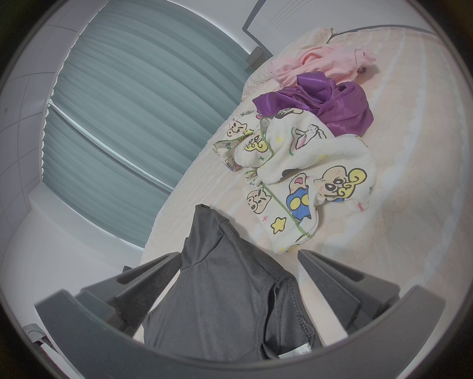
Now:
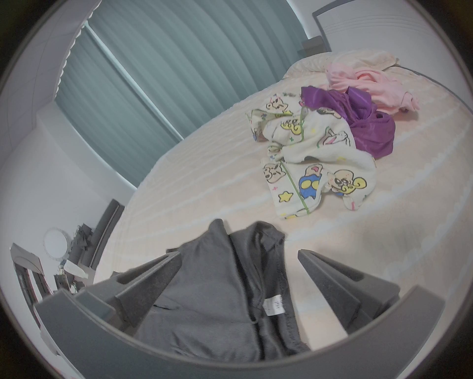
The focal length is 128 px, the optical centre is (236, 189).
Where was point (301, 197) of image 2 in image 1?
[295, 220]
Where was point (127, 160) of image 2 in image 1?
[128, 225]
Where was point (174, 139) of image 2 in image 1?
[167, 193]
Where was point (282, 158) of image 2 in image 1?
[261, 182]
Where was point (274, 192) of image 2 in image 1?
[265, 223]
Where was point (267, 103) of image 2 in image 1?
[227, 130]
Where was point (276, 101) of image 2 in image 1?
[234, 125]
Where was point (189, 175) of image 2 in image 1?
[184, 227]
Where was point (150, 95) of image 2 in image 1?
[131, 158]
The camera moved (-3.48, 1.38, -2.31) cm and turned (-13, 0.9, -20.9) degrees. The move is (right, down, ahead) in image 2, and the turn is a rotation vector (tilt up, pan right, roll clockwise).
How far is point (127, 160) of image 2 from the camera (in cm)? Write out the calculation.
Same point in image 1: (128, 225)
Lens distortion: too large to triangulate
Depth ≈ 164.4 cm
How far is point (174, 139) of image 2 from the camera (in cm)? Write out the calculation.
Same point in image 1: (167, 193)
Lens distortion: too large to triangulate
Depth ≈ 149.2 cm
